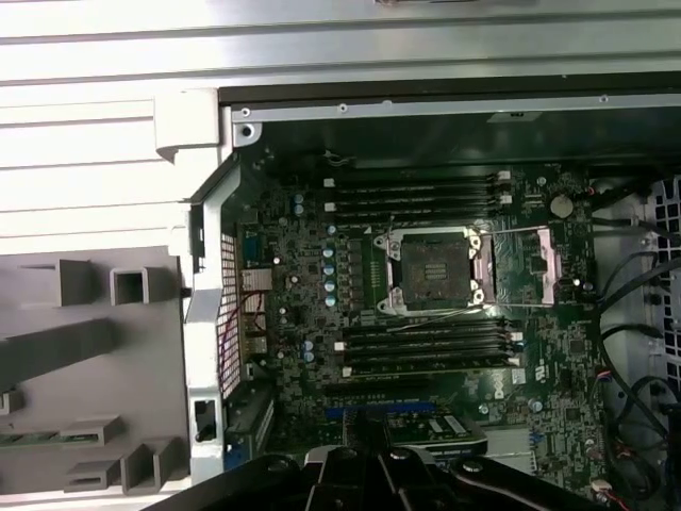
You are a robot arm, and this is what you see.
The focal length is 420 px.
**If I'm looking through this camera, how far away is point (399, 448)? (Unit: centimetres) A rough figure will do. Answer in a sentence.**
Relative to the camera, point (399, 448) sits at a depth of 12 centimetres.

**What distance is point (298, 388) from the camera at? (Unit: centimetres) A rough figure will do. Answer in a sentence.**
Measured from the camera, point (298, 388) is 36 centimetres away.

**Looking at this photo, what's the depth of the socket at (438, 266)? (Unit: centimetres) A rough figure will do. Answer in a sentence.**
The camera is separated from the socket at (438, 266) by 36 centimetres.

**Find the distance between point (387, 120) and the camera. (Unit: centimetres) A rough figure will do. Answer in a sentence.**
The camera is separated from point (387, 120) by 23 centimetres.

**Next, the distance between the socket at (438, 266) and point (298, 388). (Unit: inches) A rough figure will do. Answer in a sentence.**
A straight line from the socket at (438, 266) to point (298, 388) would be 6 inches long.

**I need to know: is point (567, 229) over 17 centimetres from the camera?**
Yes

